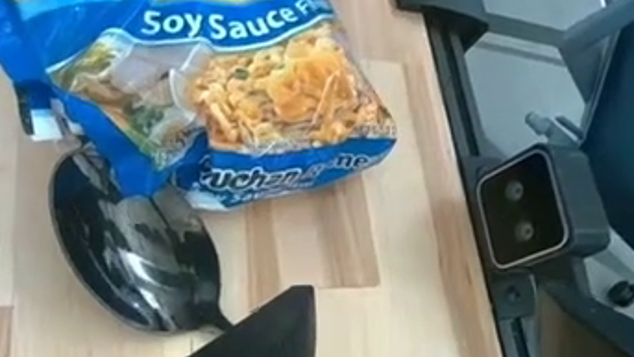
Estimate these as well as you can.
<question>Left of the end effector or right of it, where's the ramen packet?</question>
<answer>Easy: left.</answer>
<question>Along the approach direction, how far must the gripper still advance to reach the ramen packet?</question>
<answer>Something like 4.1 in.</answer>
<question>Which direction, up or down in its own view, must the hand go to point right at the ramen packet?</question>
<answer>Go up to aim at the ramen packet.</answer>
